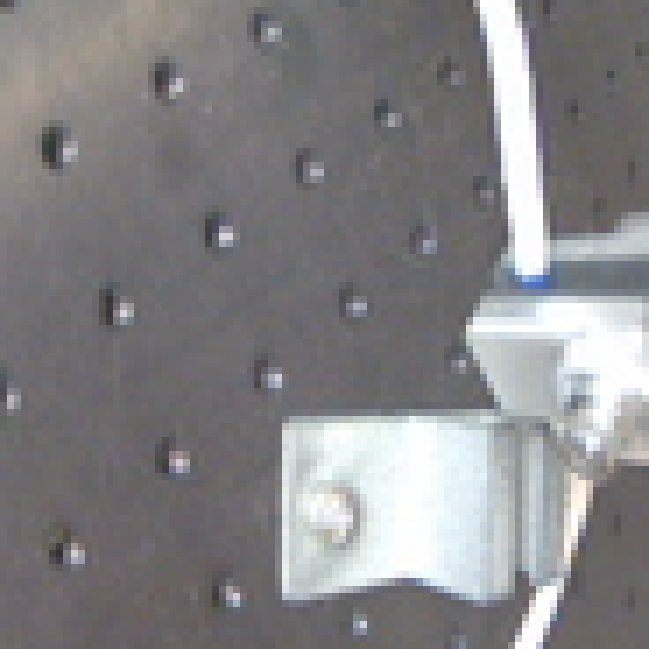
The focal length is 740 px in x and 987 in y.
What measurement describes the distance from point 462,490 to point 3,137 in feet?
0.355

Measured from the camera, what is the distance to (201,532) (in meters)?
0.145

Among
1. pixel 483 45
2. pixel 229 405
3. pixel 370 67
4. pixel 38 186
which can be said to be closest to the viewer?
pixel 38 186

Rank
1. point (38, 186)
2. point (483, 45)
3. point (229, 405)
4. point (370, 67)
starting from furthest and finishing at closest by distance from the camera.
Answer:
point (483, 45) → point (370, 67) → point (229, 405) → point (38, 186)

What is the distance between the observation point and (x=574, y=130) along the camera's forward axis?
0.217 m

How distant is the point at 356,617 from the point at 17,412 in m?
0.087

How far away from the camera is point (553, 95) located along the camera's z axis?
21.1 centimetres

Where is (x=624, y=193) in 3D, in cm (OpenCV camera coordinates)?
(10.0, -3.3, 23.3)

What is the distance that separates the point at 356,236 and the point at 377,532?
5.1 cm

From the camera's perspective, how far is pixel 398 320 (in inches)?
6.89

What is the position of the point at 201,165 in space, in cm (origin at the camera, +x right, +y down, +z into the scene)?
(-2.5, -2.4, 14.6)

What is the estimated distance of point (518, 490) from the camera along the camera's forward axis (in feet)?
0.530

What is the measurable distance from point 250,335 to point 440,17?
3.26 inches

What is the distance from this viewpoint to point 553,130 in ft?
0.691

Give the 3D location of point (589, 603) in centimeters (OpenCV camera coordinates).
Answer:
(8.5, 6.8, 22.2)

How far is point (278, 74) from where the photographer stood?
156 mm

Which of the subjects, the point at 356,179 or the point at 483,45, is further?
the point at 483,45

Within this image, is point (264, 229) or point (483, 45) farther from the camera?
point (483, 45)

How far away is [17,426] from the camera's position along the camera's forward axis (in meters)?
0.124

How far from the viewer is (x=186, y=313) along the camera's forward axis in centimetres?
14.4

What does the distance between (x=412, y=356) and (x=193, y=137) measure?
0.219ft

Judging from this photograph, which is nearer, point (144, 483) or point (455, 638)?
point (144, 483)
